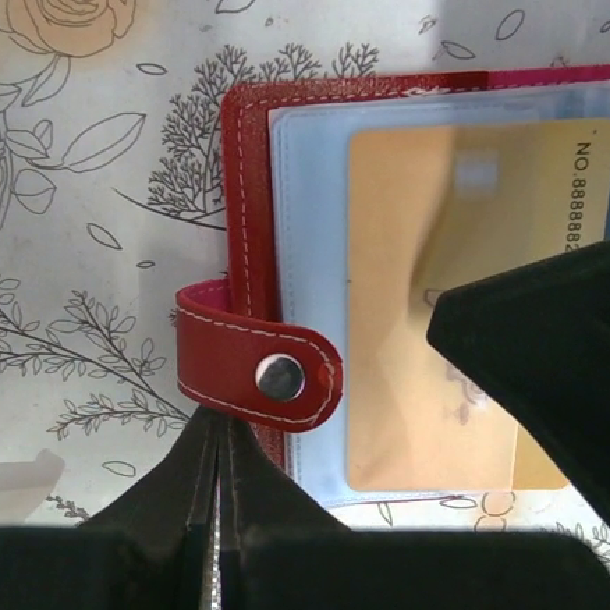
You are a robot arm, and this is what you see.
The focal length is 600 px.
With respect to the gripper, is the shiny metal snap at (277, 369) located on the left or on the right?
right
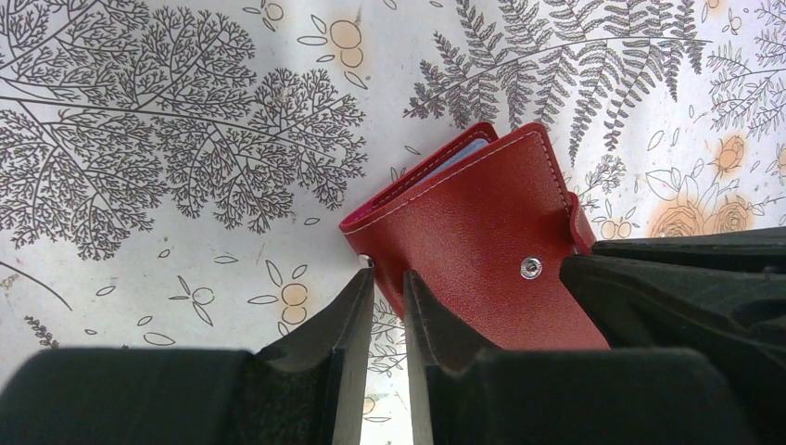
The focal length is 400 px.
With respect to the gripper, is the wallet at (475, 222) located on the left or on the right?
right
